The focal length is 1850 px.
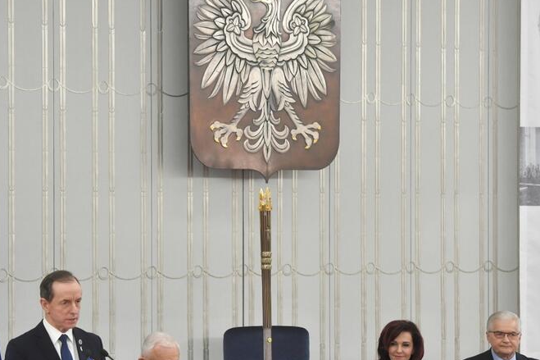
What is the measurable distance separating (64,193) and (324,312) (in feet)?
6.23

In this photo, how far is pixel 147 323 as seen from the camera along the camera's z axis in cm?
1049

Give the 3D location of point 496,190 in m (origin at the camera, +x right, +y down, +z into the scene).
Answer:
(1.47, 0.07, 12.00)

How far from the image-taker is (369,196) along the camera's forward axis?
11451 mm

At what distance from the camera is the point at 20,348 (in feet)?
25.8

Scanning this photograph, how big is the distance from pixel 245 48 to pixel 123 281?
61.6 inches

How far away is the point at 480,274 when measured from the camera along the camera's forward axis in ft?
39.1

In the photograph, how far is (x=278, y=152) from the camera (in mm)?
10899

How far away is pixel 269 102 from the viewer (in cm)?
1095

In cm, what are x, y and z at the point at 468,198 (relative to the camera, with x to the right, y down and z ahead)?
(127, 12, 1189)

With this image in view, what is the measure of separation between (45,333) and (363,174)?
3787mm

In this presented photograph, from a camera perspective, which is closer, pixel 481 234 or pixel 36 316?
pixel 36 316

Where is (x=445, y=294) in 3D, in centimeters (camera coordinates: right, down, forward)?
(111, 73, 1174)

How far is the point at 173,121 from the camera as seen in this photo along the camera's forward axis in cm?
1068

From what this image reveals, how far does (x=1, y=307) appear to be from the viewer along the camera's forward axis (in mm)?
9956

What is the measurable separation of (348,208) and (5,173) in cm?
233

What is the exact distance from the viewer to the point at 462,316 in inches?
464

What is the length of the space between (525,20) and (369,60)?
1.17m

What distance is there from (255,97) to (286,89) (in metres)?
0.21

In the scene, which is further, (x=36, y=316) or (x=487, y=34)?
(x=487, y=34)
